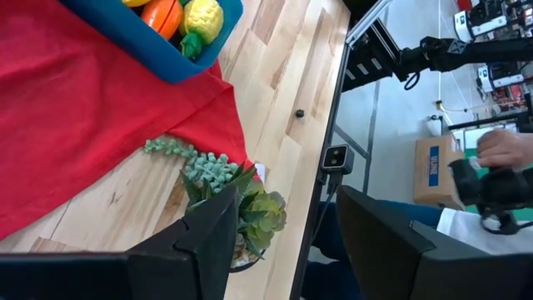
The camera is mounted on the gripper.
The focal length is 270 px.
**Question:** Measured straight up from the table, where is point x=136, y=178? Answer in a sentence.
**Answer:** It's 0.000 m up.

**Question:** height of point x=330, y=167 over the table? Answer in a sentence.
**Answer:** It's 0.028 m up.

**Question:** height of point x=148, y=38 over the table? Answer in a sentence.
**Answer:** Its height is 0.055 m.

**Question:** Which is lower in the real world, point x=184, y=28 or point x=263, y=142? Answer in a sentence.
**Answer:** Point x=263, y=142 is lower.

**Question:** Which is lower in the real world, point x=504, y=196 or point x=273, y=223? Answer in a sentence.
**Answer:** It's point x=273, y=223.

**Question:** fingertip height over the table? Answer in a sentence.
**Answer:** I'd estimate 0.226 m.

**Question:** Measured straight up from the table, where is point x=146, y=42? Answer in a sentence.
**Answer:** Its height is 0.048 m.

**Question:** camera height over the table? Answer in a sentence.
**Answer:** It's 0.301 m up.

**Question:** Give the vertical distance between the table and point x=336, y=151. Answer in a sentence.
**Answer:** Its height is 0.035 m.

